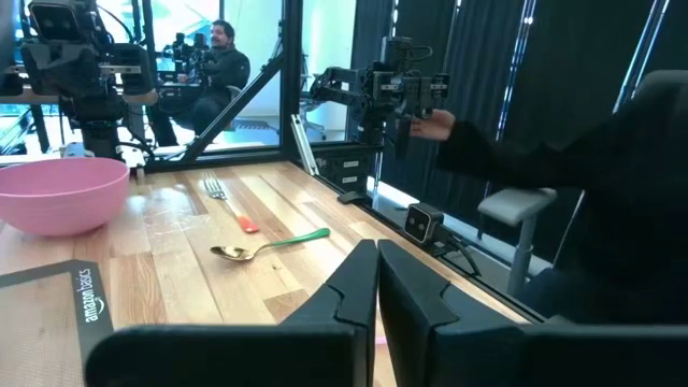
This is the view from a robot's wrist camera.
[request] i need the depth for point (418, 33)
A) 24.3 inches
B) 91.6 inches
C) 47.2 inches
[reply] B
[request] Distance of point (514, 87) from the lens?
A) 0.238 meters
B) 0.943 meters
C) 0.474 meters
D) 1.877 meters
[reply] D
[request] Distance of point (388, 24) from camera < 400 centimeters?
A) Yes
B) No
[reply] A
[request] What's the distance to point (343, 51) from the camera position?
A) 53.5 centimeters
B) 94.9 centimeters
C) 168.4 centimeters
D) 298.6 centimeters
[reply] D
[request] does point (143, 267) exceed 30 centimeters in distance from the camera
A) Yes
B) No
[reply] A
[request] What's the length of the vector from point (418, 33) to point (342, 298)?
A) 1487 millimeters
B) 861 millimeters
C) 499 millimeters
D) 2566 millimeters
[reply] D
